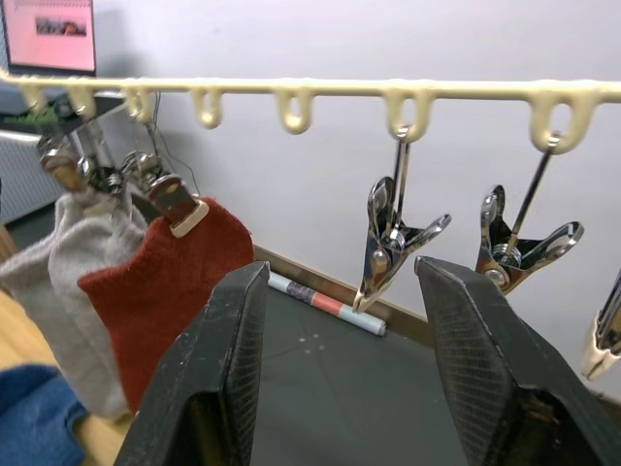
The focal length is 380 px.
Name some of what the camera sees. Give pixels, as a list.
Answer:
- free clip (393, 243)

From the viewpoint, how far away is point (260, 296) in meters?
0.088

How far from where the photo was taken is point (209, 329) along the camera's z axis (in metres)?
0.069

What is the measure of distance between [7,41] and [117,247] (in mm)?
1305

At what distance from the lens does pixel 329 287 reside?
120.7cm

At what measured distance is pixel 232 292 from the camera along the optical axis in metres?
0.078

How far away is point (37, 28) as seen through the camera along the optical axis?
41.69 inches

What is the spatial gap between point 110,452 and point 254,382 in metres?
0.277

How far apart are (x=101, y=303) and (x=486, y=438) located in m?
0.180

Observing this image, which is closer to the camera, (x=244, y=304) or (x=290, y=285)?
(x=244, y=304)

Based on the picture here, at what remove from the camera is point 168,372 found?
0.206 feet

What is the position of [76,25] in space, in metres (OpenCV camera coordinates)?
(-0.650, -0.563, 1.034)

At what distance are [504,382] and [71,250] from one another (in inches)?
8.33

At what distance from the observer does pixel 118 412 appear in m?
0.273

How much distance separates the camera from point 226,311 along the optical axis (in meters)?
0.073

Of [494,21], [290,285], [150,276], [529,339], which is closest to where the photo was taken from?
[529,339]

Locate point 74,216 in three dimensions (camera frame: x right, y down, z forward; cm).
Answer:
(-12.5, -0.7, 19.8)

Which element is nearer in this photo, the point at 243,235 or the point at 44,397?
the point at 243,235
